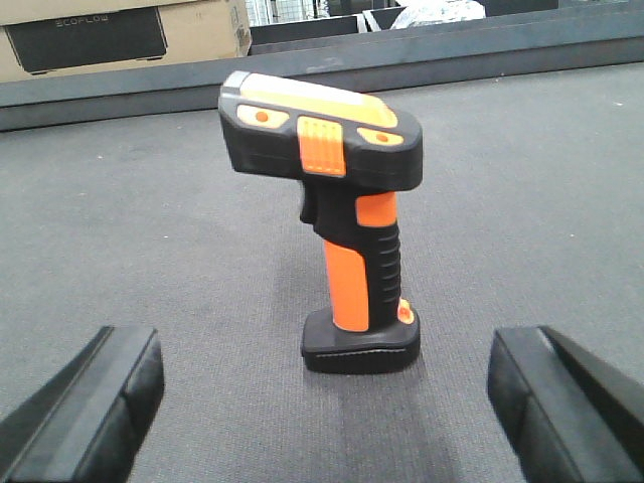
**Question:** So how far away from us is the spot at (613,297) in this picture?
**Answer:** Close to 350 mm.

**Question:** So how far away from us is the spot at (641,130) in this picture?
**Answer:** Close to 583 mm.

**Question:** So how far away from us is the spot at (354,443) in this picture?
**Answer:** Close to 270 mm.

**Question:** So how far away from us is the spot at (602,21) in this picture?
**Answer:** Close to 797 mm.

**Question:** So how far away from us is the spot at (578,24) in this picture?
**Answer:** Close to 798 mm.

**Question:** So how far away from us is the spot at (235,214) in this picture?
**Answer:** Close to 510 mm.

